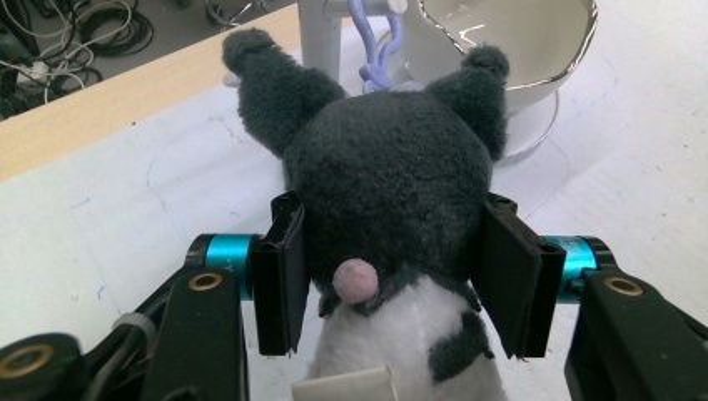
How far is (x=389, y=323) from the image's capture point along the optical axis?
8.0 centimetres

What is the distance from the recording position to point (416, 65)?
0.264 metres

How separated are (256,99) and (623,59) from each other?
405mm

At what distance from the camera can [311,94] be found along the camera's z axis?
10.0 centimetres

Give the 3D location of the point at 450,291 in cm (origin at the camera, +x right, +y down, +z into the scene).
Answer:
(2.2, 2.1, 8.5)

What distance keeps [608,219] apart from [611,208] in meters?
0.012

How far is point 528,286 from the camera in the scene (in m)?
0.072

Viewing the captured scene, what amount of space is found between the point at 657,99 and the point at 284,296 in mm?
410

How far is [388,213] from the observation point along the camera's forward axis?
8.3 centimetres

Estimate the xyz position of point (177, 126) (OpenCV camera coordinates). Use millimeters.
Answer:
(-140, -59, 286)

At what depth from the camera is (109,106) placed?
0.313 m

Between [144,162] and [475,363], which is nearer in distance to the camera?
[475,363]

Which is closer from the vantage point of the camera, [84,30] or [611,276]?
[611,276]

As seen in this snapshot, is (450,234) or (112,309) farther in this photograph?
(112,309)

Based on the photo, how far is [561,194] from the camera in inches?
11.03

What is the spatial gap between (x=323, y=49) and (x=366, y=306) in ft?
0.424

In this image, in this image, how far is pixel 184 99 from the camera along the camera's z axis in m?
0.317

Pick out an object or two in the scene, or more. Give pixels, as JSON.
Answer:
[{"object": "blank tag", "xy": [348, 390]}, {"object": "lilac clip", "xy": [379, 50]}]
